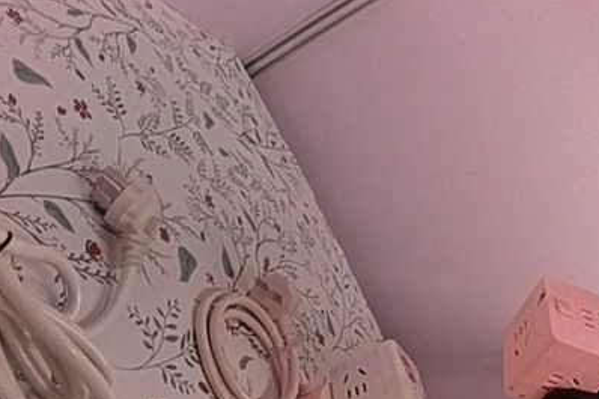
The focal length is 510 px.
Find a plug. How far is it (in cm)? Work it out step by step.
Location: (127, 201)
Edge pixels: (118, 231), (133, 180)
Size in pixels = sqrt((133 - 118)^2 + (231 - 180)^2) = 53 px
True size: about 2.9 cm
Distance = focal length * true size / size in pixels = 510 * 2.9 / 53 = 27.9 cm
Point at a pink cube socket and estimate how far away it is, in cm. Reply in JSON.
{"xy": [562, 342], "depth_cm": 24.5}
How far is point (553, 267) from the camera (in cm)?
68.1
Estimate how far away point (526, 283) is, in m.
0.699
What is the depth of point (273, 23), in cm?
77.8
